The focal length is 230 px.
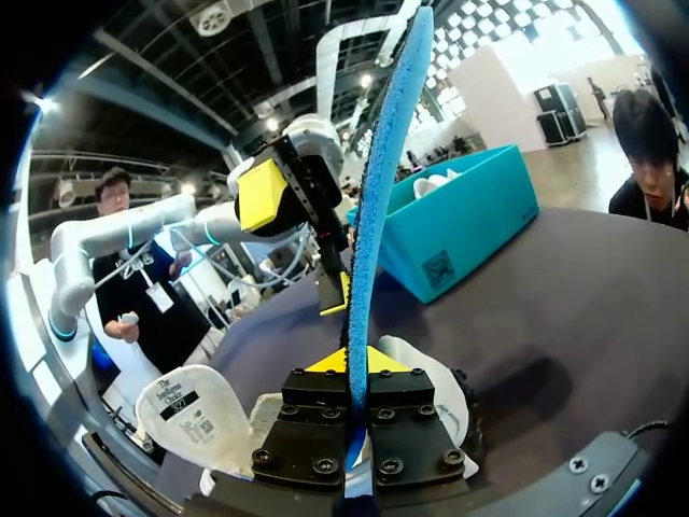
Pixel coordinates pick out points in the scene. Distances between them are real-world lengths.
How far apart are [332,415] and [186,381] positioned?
120 mm

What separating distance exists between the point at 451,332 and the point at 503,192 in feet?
0.782

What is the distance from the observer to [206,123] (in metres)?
3.909

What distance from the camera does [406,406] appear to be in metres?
0.069

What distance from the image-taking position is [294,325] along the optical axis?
1.664ft

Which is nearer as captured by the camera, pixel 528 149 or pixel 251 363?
pixel 251 363

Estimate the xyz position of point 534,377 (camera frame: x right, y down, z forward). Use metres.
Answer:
(0.149, 0.096, 0.133)

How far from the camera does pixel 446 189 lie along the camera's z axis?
0.912ft

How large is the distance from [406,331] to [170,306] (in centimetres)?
102.1

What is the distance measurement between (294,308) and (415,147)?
7436 millimetres

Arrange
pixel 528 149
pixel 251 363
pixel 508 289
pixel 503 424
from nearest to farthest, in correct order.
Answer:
pixel 503 424 → pixel 508 289 → pixel 251 363 → pixel 528 149

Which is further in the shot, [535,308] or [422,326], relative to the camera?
[422,326]

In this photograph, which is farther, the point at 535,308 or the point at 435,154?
the point at 435,154

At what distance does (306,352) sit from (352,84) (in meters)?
7.501

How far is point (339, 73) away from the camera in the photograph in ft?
15.363

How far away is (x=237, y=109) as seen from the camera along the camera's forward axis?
4201 millimetres

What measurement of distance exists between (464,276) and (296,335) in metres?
0.351

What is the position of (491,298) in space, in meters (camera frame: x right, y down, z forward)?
(0.165, 0.043, 0.249)

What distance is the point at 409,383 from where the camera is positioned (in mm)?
74

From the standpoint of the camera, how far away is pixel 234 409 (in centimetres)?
11.9

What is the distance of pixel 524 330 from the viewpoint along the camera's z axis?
180 mm

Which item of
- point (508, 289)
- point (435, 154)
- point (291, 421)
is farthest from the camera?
point (435, 154)

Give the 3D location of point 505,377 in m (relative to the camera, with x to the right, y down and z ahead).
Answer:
(0.130, 0.101, 0.154)
